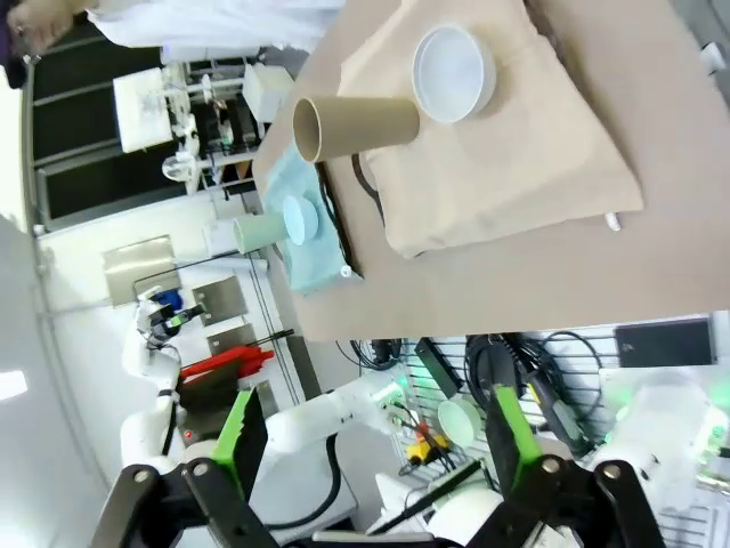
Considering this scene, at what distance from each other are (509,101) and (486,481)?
737 mm

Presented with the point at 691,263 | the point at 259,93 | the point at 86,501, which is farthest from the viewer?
the point at 86,501

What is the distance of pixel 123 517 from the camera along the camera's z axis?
0.068 meters

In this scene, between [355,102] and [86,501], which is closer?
[355,102]

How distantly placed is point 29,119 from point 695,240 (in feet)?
18.513

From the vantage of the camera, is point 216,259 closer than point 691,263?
No

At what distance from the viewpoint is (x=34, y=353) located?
2.984m

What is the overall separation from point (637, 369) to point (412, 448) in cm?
65.1

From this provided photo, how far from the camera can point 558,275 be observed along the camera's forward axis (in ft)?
1.450

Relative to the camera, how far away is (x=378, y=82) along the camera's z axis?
58.7cm

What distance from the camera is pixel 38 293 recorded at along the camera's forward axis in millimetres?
3319

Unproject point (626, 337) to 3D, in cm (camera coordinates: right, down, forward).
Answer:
(36.9, 7.6, 50.7)

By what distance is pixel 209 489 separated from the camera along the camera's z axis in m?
0.084

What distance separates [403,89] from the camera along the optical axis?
1.816 feet

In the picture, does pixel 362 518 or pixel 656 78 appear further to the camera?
pixel 362 518

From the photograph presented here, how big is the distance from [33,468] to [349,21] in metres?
3.788

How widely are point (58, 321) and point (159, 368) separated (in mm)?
3582

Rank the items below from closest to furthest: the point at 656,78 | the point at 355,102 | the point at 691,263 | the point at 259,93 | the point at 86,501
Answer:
1. the point at 656,78
2. the point at 691,263
3. the point at 355,102
4. the point at 259,93
5. the point at 86,501

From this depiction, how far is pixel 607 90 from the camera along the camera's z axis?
32.0 cm

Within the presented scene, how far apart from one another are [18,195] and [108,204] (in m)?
1.093

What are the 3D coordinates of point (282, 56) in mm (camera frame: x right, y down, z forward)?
(-680, -1815, 2935)

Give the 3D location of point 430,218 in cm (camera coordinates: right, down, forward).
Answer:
(9.0, -9.2, 57.9)

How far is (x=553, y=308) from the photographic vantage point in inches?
18.10
